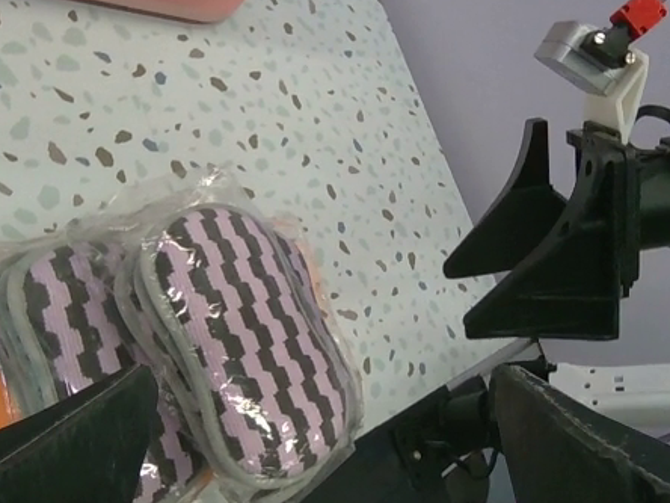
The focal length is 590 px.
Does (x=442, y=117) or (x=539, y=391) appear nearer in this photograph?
(x=539, y=391)

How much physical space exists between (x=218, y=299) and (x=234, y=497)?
100 mm

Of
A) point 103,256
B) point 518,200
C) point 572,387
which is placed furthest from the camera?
point 572,387

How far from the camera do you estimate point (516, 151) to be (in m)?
0.89

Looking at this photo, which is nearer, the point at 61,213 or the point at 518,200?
the point at 518,200

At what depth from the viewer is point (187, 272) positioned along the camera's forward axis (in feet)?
0.96

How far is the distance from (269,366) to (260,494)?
6.4 cm

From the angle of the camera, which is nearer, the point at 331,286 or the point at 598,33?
the point at 598,33

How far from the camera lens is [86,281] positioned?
30.9 centimetres

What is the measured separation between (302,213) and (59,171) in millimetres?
260

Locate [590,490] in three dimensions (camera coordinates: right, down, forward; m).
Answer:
(0.039, 0.037, 0.087)

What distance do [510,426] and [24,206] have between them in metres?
0.43

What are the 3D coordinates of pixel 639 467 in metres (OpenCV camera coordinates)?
(0.043, 0.030, 0.080)

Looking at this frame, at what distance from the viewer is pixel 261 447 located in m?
0.29

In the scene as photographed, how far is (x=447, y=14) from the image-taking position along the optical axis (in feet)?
3.07

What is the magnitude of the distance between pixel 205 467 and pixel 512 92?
747 millimetres

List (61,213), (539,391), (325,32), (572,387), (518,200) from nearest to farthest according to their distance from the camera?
1. (539,391)
2. (518,200)
3. (61,213)
4. (572,387)
5. (325,32)

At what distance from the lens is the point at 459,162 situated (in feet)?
3.11

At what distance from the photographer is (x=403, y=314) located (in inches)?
28.33

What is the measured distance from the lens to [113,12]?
1.903 ft

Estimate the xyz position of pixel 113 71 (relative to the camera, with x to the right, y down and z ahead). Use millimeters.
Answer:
(-204, -166, 557)

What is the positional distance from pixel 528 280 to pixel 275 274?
0.14m

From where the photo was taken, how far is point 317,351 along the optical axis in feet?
1.09
